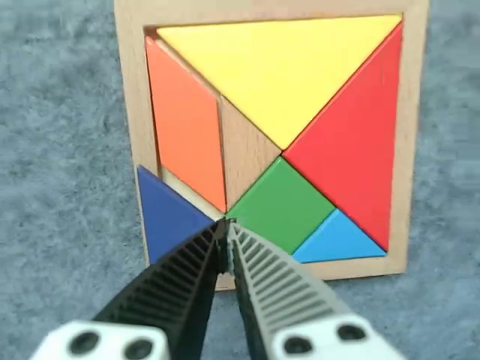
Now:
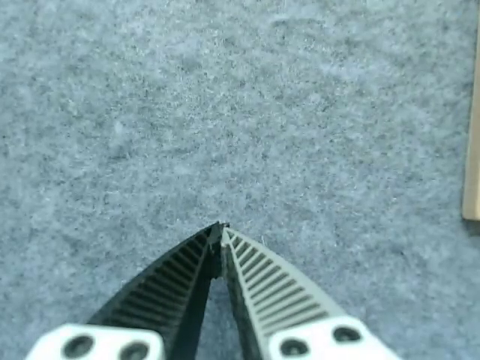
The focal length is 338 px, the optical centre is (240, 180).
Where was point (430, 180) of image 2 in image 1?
[123, 263]
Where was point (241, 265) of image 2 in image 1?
on the gripper
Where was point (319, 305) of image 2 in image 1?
on the gripper
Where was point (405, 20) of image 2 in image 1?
[67, 132]
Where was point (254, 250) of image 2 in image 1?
on the gripper
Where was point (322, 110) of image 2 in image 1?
[18, 225]
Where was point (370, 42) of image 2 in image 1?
[41, 158]
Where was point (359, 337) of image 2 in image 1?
on the gripper
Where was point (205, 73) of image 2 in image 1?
out of view
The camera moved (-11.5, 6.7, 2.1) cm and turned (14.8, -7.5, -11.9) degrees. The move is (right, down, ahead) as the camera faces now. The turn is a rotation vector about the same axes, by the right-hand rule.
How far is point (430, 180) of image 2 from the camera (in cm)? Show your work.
Match in image 1: (123, 263)
Lens distortion: small
Without the rotation = (123, 263) rotated by (-14.8, 7.5, 11.9) degrees = (138, 334)
Shift in x = 138 − 430 = -292 px
Pixels from centre = 138 − 240 = -102 px
Depth = (focal length × move right − pixels from centre × move ahead) ÷ shift = (338 × (-11.5) − (-102) × 2.1) ÷ (-292) = (-3887 − (-214.2)) ÷ (-292) = -3672.8 ÷ (-292) = 12.6 cm
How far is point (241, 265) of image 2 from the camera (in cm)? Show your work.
Match in image 1: it moves with the camera, so can't triangulate
Depth by eye ≈ 10.5 cm
